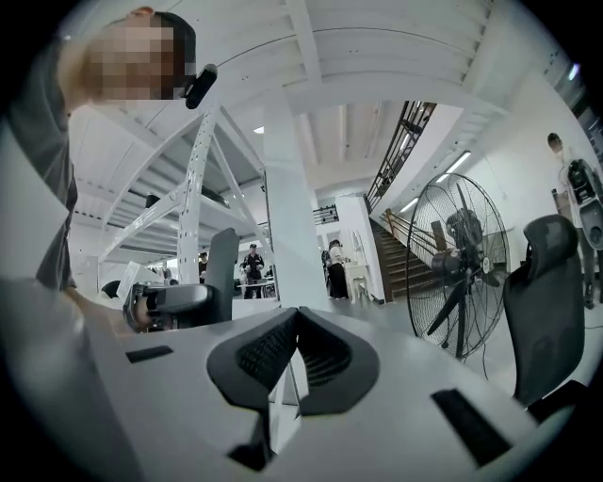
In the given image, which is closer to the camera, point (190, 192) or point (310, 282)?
point (190, 192)

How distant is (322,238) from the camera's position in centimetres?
629.7

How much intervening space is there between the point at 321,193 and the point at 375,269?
17.733 feet

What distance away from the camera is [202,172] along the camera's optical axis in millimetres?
337

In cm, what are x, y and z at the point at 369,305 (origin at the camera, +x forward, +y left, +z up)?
(238.9, -127.5, -128.1)

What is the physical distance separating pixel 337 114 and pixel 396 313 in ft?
20.518

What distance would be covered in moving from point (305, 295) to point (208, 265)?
55.1 centimetres

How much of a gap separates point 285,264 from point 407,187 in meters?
4.042

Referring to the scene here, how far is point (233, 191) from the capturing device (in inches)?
21.61

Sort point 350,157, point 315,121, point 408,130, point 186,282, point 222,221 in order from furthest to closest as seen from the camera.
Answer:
1. point 350,157
2. point 315,121
3. point 408,130
4. point 222,221
5. point 186,282

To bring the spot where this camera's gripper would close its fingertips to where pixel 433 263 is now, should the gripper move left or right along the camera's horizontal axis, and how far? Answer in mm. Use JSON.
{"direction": "right", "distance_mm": 642}

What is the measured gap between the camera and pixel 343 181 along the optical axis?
662.4 centimetres

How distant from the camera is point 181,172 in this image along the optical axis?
0.703 m

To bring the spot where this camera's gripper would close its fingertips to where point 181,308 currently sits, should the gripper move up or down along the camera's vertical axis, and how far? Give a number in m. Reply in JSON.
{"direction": "down", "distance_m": 0.032}

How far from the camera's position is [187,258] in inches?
10.66

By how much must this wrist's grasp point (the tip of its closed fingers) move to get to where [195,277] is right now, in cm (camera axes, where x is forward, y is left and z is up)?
(17.0, 24.0, -3.8)

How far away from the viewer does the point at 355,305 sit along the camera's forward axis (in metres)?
2.581

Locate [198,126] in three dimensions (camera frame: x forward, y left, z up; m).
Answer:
(0.452, 0.469, 0.503)

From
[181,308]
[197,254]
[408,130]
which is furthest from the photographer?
[408,130]

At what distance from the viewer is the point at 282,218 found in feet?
2.411

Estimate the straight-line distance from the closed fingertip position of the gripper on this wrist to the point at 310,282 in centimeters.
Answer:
58.0

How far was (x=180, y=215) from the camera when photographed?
296 millimetres

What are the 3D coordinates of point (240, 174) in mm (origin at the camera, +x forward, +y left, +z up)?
(915, 440, 453)

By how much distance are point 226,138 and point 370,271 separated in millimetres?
2891

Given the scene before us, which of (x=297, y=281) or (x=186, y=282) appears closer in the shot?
(x=186, y=282)

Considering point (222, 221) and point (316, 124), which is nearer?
point (222, 221)

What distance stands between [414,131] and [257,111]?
3.302 metres
